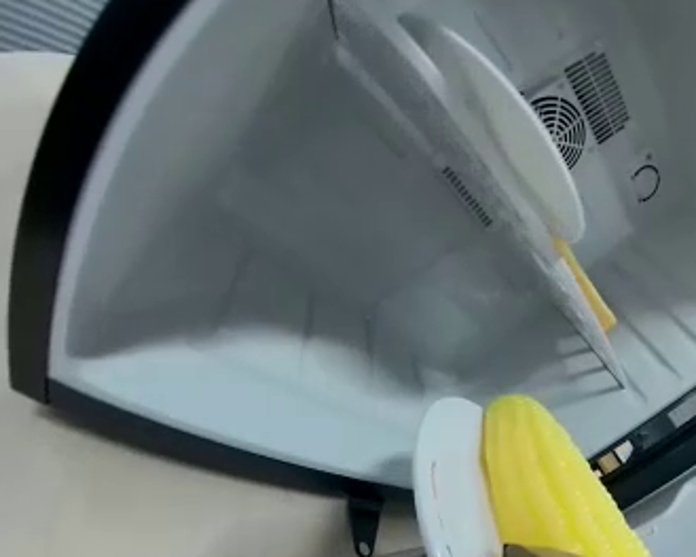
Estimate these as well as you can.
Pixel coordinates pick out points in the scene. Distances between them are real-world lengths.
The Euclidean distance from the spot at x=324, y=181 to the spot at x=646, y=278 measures 34.3 cm.
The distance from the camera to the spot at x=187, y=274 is 20.7 cm.
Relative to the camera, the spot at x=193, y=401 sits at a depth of 15.3 cm.
